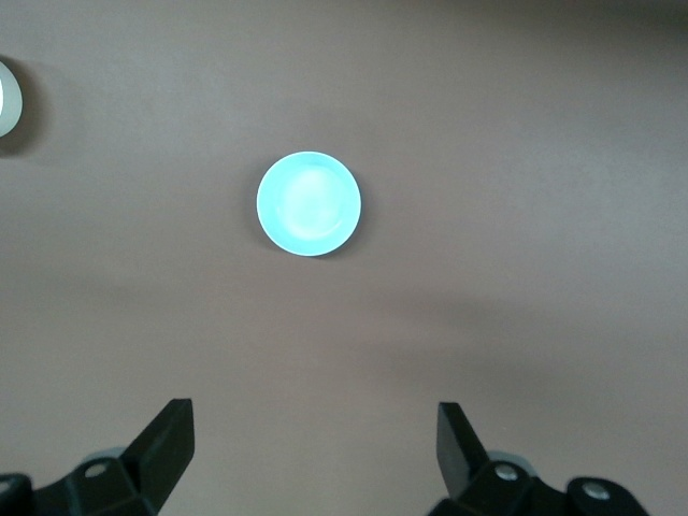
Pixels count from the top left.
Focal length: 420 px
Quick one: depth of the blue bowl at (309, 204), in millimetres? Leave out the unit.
518

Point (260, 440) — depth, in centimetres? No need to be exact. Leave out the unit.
58

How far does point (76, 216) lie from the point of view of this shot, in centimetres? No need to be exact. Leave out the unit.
52

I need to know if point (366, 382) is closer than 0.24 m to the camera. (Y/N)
N

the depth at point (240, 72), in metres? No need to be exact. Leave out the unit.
0.50

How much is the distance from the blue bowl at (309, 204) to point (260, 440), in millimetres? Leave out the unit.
333

